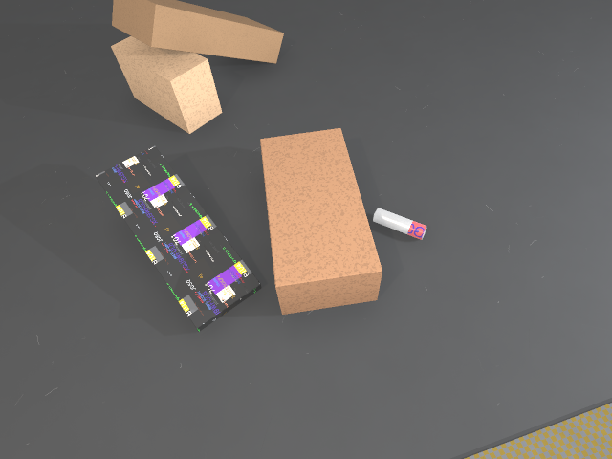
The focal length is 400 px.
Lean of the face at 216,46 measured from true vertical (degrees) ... 0
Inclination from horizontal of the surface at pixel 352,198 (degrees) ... 0
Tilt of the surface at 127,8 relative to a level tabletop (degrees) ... 59
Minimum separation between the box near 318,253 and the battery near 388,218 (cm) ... 1.6
